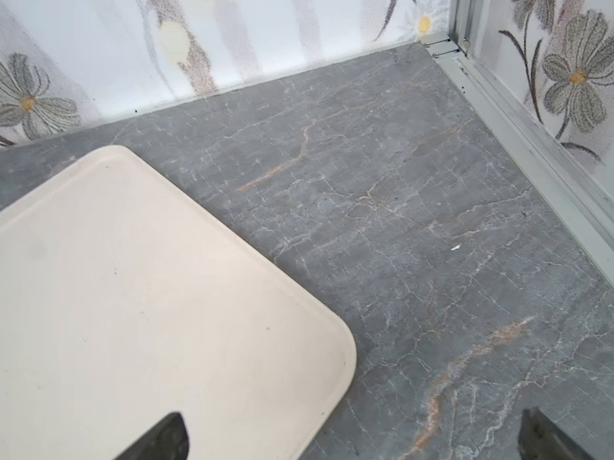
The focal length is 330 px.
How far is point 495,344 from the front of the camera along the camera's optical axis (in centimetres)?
21.5

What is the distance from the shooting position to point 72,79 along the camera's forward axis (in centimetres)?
46.3

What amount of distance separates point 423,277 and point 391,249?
0.04 meters

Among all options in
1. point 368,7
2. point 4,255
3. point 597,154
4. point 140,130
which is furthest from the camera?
point 140,130

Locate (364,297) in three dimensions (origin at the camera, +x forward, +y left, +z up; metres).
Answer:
(0.259, -0.048, -0.050)

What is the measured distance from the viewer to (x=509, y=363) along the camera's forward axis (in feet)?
0.68

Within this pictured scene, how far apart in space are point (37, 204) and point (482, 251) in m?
0.47

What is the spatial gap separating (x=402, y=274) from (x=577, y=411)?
0.457 ft

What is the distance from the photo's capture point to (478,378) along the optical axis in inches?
8.10

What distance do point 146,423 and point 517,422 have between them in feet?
0.82

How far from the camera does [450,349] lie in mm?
220

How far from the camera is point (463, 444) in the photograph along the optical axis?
187 millimetres

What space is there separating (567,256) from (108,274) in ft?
1.31

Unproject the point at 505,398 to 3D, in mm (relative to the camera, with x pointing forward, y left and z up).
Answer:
(195, -129, -102)

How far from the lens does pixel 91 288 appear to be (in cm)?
32.6

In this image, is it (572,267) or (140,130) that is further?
(140,130)

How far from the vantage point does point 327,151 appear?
0.37 m

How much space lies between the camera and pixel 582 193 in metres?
0.28

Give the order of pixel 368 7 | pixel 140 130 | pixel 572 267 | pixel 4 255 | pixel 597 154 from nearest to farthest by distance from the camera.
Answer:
pixel 572 267 → pixel 597 154 → pixel 4 255 → pixel 368 7 → pixel 140 130

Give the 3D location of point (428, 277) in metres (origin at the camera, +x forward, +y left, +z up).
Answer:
(0.256, -0.099, -0.036)

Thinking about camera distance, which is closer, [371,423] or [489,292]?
[371,423]

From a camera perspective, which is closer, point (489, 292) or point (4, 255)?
point (489, 292)

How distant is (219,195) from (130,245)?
0.312ft
